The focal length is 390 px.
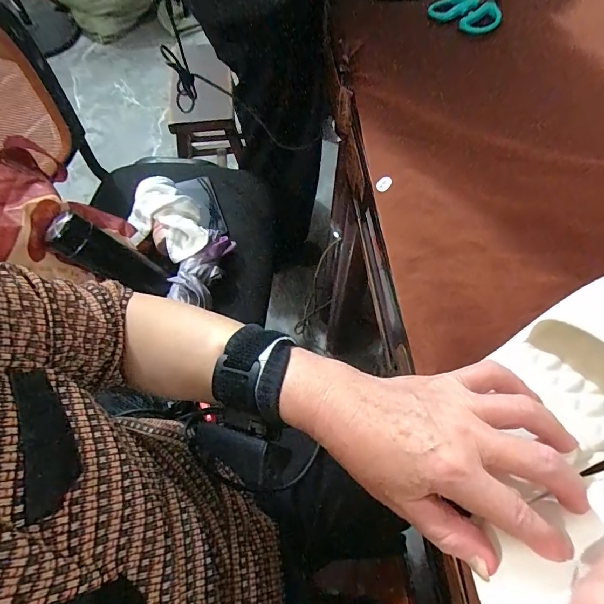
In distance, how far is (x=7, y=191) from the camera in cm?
55.7

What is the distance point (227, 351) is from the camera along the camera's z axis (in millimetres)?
275

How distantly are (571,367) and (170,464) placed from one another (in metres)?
0.33

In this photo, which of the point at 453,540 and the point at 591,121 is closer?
the point at 453,540

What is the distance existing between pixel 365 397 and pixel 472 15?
0.55m

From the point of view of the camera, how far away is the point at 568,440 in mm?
228

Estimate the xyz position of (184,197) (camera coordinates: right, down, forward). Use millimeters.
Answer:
(-221, -195, 726)

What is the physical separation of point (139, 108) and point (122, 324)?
1895 millimetres

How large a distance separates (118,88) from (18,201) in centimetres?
174.1

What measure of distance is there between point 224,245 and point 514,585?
0.62 m

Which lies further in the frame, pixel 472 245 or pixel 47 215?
pixel 47 215

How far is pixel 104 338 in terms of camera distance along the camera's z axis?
0.950 ft

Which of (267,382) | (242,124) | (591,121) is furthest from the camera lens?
(242,124)

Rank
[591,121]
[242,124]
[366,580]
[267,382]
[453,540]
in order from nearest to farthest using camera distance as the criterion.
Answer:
[453,540]
[267,382]
[591,121]
[366,580]
[242,124]

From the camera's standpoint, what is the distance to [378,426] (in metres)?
0.22

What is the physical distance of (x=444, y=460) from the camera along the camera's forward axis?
20.2cm

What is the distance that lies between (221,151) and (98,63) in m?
1.46

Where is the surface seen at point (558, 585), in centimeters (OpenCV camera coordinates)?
(13.5, 14.9, 20.4)

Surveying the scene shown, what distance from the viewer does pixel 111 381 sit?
11.96 inches

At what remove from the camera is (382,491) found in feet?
0.71

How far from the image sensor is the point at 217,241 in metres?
0.71

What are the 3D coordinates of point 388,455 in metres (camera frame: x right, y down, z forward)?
(0.048, 0.085, 0.213)
